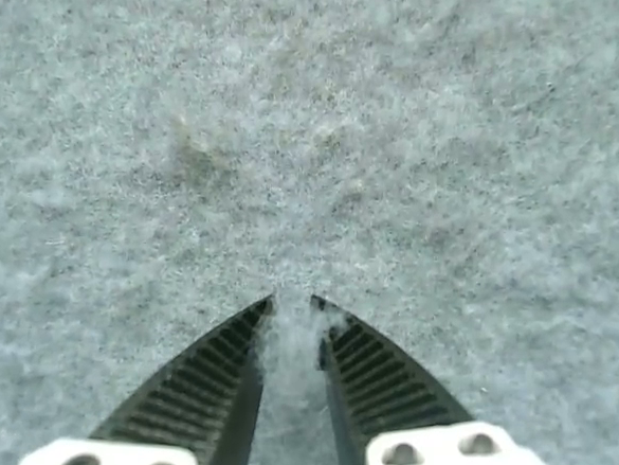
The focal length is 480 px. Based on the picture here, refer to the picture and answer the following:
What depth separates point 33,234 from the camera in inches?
5.75

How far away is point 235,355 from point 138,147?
7.5cm

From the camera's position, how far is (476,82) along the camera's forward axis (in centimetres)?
14.2

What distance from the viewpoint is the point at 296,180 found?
14.2 centimetres

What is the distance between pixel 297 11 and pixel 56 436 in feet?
0.48

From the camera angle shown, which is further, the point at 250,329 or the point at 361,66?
the point at 361,66

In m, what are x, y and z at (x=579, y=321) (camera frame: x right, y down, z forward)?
(0.074, 0.024, 0.131)

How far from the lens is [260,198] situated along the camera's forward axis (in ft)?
0.47

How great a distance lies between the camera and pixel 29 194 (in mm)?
148

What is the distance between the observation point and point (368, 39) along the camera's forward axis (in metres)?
0.15

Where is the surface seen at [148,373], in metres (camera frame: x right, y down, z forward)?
(-0.047, 0.041, 0.139)

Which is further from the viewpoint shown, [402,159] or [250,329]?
[402,159]

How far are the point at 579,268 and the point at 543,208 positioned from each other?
0.02 m

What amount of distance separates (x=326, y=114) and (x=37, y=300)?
0.338 feet

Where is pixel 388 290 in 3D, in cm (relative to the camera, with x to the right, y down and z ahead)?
(2.3, 1.7, 13.6)

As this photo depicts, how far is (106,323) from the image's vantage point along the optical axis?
0.14 m

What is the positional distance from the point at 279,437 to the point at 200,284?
49 millimetres

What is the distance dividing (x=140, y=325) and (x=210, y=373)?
0.156 feet

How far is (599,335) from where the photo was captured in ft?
0.43

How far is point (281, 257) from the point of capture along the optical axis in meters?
0.14
